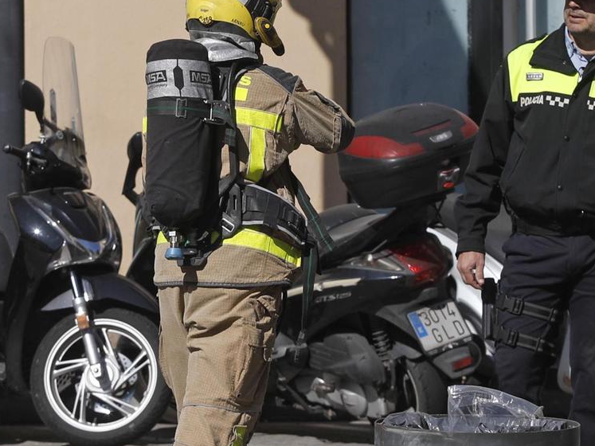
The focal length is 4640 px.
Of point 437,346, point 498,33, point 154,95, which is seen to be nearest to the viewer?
point 154,95

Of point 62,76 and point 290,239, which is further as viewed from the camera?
point 62,76

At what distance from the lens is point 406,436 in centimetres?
1005

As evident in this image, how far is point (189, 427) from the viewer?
45.0ft

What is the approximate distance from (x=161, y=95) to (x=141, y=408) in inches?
309

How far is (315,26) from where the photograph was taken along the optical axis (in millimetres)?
29101

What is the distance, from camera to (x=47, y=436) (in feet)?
75.0

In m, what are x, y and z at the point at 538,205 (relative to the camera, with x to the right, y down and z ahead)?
(0.81, -0.06, 15.73)

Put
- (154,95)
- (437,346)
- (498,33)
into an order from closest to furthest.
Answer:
(154,95) < (437,346) < (498,33)

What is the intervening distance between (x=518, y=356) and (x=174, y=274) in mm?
2209

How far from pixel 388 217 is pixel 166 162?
7.24m

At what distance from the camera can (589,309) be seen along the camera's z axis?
15.8m

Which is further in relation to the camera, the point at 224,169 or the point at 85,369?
the point at 85,369

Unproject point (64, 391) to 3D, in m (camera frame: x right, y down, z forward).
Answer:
(-1.08, 0.78, 21.54)

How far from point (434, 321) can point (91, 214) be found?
1.96 meters

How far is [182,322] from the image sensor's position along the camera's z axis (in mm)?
14166

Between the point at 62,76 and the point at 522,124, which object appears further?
the point at 62,76

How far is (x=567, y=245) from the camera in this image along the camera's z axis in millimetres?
15817

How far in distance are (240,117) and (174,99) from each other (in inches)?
16.9

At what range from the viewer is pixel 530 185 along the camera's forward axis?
1579 centimetres

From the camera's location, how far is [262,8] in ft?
46.0

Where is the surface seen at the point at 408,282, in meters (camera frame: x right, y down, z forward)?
(0.49, 0.26, 20.57)

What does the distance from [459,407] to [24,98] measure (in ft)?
35.5
